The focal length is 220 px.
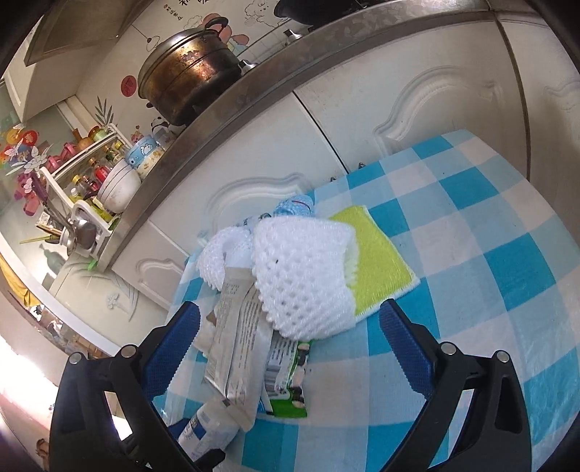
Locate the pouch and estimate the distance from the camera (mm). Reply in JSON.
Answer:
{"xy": [239, 337], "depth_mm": 175}

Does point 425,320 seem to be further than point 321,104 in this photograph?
No

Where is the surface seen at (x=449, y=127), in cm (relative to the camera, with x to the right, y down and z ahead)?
(25.4, -18.2, 25.8)

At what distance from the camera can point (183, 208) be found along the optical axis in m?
0.42

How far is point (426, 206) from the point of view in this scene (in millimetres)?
203

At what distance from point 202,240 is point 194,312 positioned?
1.330 ft

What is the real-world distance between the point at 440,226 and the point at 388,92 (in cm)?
20.7

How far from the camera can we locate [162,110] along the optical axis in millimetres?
427

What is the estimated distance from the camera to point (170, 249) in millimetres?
506

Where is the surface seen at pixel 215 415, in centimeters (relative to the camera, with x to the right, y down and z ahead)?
(-6.5, 14.8, 13.9)

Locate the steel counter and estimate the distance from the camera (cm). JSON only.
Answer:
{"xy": [253, 84], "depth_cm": 23.4}

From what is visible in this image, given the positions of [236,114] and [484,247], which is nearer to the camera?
[484,247]

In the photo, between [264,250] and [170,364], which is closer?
[170,364]

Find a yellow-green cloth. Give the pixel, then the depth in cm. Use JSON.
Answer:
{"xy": [377, 261], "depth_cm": 17.8}

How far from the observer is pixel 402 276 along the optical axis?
0.526 feet

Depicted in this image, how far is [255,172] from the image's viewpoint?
14.02 inches

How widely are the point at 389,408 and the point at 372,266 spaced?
11.5 centimetres

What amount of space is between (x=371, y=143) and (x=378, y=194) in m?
0.10

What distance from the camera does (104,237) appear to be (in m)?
0.49

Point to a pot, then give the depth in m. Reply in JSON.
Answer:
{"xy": [189, 69], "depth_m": 0.348}

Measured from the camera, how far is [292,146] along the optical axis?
32.1 cm
